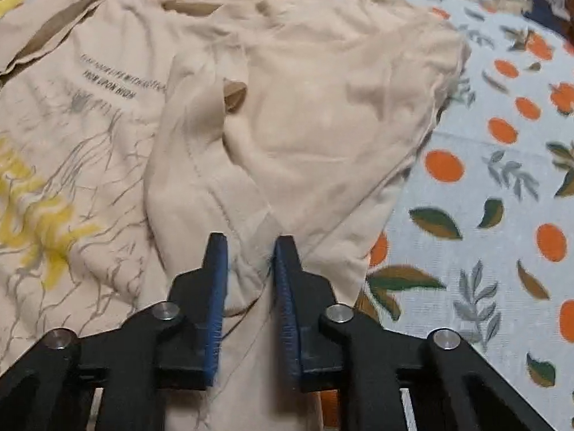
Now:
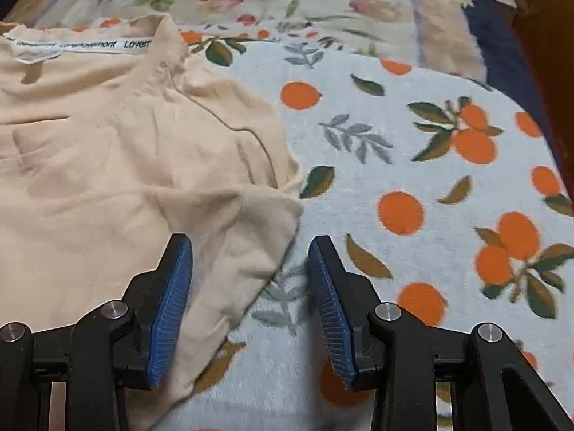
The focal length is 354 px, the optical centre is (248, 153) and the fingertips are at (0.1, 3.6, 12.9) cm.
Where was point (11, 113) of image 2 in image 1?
[238, 0]
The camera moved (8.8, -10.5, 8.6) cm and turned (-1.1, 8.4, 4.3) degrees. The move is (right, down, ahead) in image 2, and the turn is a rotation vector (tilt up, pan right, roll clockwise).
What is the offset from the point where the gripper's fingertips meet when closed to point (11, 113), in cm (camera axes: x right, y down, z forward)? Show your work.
Match in image 1: (238, 0)
Lens distortion: too large to triangulate
Depth ≈ 18.2 cm
Right of the camera ≈ -14.6 cm
Down from the camera ≈ -2.5 cm
From the fingertips = (right, down, depth) - fingertips = (-14.6, -2.5, 18.2) - (0.1, 3.6, 12.9) = (-14.7, -6.1, 5.3) cm
Between the fingers? no
